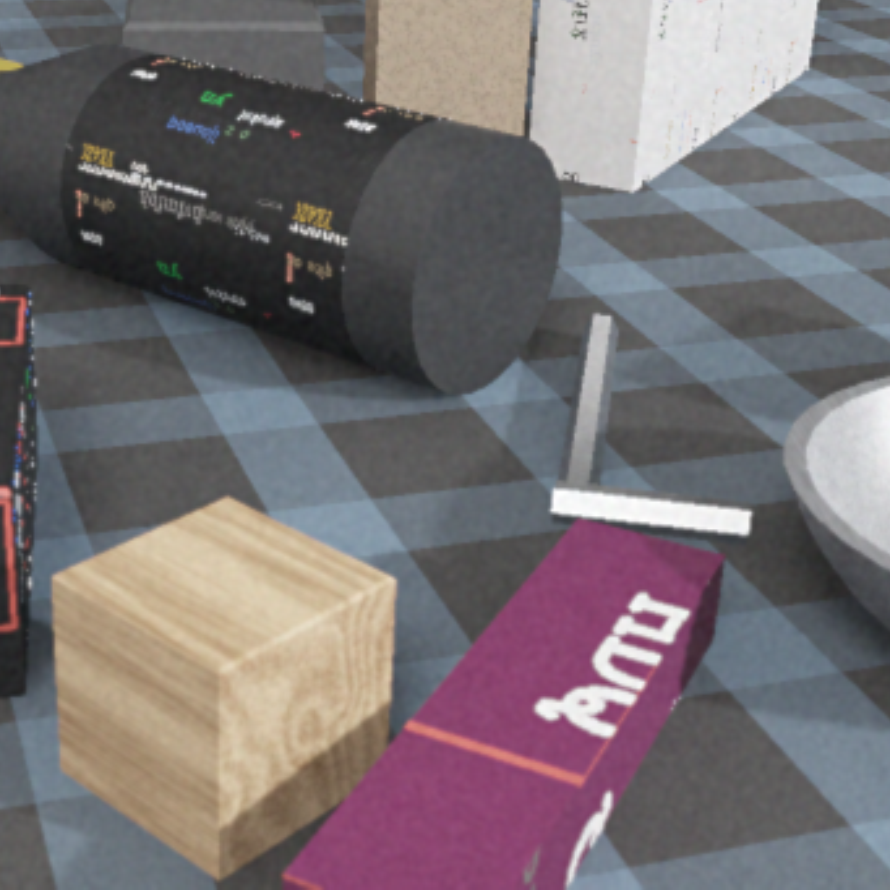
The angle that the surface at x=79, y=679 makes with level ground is 90 degrees.
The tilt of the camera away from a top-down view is 64 degrees.
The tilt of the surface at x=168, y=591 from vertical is 90 degrees.
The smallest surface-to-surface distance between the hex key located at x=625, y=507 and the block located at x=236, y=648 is 6 cm.
